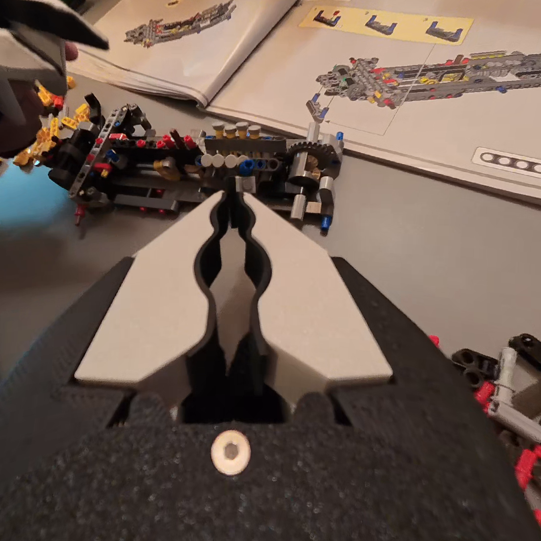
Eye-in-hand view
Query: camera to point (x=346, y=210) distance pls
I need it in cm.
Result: 20.0 cm
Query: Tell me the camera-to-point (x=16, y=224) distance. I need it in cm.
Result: 24.5 cm
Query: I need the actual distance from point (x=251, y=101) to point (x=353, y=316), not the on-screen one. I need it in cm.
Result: 22.5 cm
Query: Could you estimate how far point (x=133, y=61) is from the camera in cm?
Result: 30.6 cm
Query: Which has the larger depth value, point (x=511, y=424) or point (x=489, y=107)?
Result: point (x=489, y=107)
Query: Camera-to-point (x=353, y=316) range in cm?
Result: 8.2 cm
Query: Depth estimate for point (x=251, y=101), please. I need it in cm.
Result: 24.6 cm
